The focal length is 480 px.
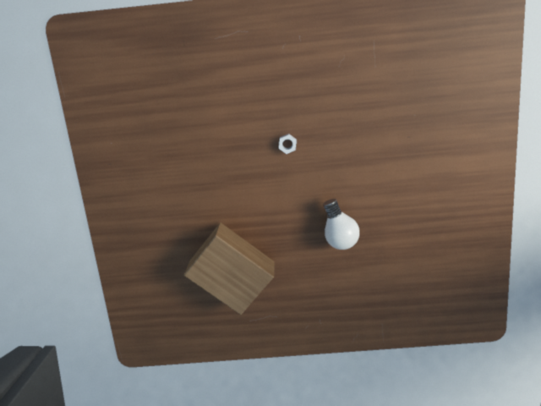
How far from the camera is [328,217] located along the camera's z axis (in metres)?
0.376

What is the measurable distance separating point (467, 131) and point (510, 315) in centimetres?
17.1

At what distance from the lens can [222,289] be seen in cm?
37.9

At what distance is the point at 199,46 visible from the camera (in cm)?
35.4

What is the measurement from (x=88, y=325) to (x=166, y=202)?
13.9cm

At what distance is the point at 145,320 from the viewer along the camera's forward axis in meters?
0.424

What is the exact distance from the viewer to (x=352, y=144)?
37.4cm

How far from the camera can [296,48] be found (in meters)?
0.354

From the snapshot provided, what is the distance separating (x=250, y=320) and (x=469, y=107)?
0.252 metres

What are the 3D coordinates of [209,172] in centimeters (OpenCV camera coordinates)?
(-4.9, -2.4, 38.3)

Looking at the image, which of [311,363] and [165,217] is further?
[311,363]

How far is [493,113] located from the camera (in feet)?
1.199

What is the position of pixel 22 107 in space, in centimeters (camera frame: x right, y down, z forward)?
(-19.3, -7.4, 37.0)

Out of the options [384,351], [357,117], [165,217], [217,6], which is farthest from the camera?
[384,351]

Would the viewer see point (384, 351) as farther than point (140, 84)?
Yes

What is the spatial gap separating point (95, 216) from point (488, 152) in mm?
320

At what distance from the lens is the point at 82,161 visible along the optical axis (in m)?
0.382

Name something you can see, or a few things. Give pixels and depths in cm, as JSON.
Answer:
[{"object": "nut", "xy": [292, 147], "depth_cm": 36.9}, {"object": "bulb", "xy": [340, 227], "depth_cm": 36.9}, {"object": "block", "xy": [230, 269], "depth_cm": 37.4}]
